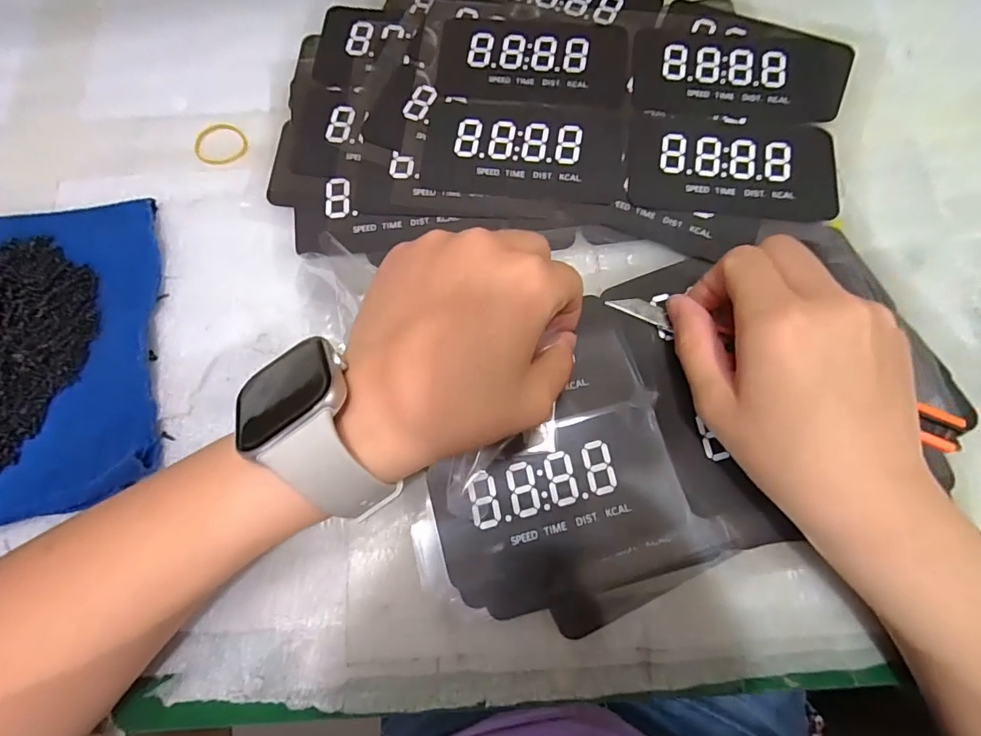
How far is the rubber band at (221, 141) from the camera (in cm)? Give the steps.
Opposite edges: (194, 144), (249, 144)
True span ≈ 3.2 cm
Span in the image = 249 - 194 = 55 px
Focal length ≈ 480 px
Distance from the camera = focal length · true span / span in the image = 480 · 3.2 / 55 = 27.9 cm
